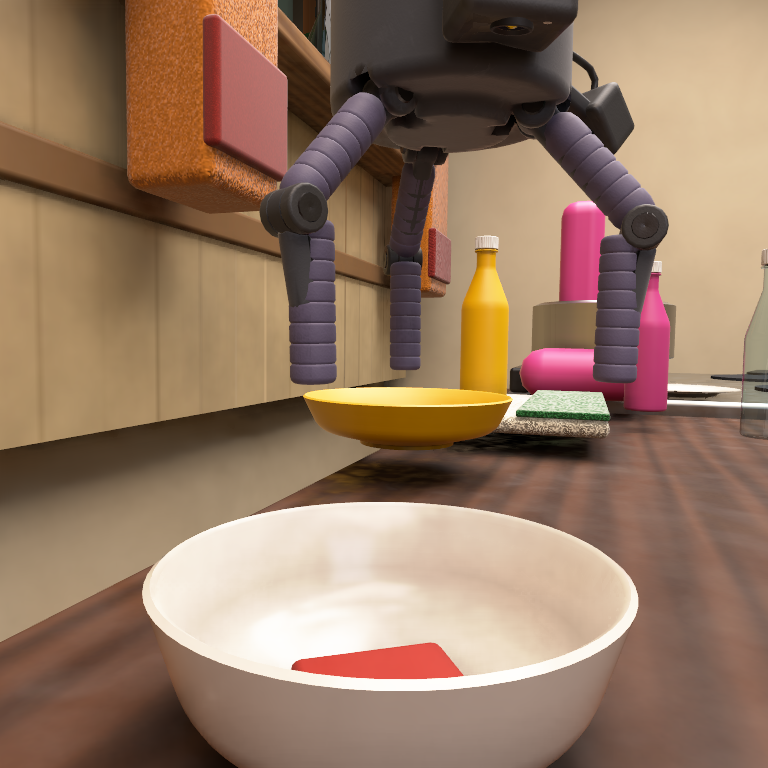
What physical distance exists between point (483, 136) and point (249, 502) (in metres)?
1.543

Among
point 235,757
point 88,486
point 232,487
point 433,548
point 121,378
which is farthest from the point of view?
point 232,487

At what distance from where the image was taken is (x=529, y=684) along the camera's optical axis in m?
0.136

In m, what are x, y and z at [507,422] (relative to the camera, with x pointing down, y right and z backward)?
(0.043, 0.139, -0.708)

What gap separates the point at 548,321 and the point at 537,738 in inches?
41.73

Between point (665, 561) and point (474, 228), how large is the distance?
2.340 m

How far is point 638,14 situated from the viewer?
7.703 ft

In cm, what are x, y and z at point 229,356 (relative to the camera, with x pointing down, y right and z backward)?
(-5.9, -32.9, -134.0)

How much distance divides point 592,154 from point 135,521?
1224 mm

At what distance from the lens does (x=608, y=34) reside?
7.818 feet

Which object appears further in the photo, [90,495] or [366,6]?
[90,495]

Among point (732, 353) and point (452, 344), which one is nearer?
point (732, 353)

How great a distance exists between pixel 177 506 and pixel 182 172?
29.61 inches

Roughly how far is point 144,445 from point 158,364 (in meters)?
0.223

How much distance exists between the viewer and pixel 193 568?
0.217 metres

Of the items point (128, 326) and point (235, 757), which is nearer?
point (235, 757)

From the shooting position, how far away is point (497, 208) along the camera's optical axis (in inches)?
100.26

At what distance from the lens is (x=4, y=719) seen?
8.21 inches

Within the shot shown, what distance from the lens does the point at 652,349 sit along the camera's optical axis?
2.976 feet

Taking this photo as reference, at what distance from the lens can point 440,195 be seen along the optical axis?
224.9 cm

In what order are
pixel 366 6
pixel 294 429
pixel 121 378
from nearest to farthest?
pixel 366 6 < pixel 121 378 < pixel 294 429

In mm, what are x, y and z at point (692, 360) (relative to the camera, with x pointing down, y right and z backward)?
(-88, 1159, -2361)

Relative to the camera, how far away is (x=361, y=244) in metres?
2.094
